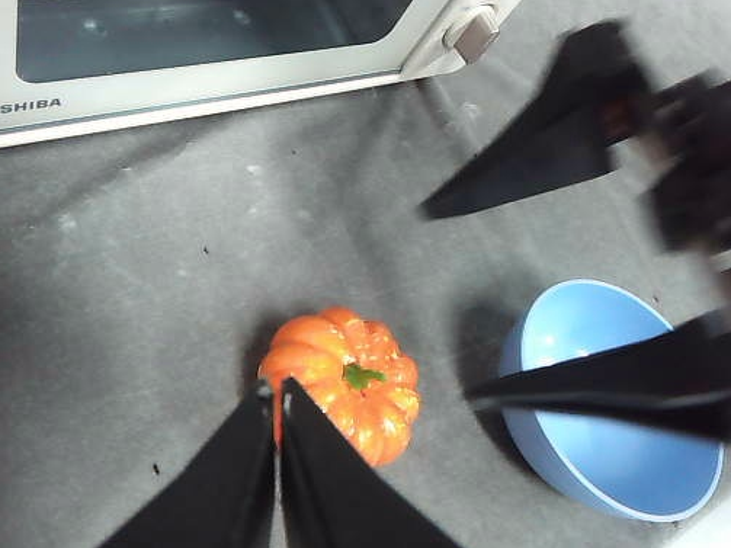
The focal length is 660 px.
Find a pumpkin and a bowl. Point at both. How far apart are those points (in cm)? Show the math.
Pumpkin: at (346, 359), depth: about 32.8 cm
Bowl: at (624, 468), depth: about 39.4 cm
Offset across the image: about 18.7 cm
Depth offset = 39.4 - 32.8 = 6.6 cm
Distance = sqrt(offset across the image^2 + depth offset^2) = sqrt(18.7^2 + 6.6^2) = 19.8 cm
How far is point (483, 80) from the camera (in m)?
0.546
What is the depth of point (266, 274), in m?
0.389
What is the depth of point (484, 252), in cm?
46.0
